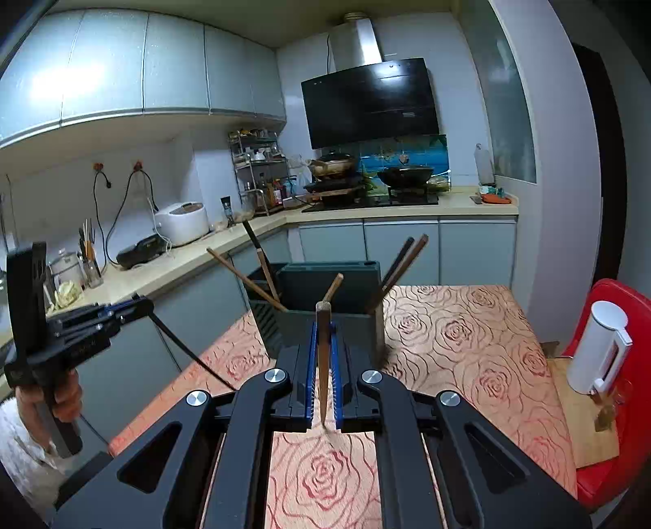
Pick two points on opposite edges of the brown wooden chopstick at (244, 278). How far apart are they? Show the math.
True size ≈ 15.2 cm
Edge pixels: (206, 248), (285, 312)
Size in pixels = √((285 - 206)² + (312 - 248)²) = 102 px
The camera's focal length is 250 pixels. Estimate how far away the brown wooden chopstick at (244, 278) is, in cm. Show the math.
Depth = focal length × true size / size in pixels = 250 × 15.2 / 102 = 37.3 cm
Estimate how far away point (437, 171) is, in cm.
140.5
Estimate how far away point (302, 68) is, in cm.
143.4
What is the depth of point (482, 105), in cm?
108.5
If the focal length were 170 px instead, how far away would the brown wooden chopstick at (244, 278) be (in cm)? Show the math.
Depth = focal length × true size / size in pixels = 170 × 15.2 / 102 = 25.3 cm
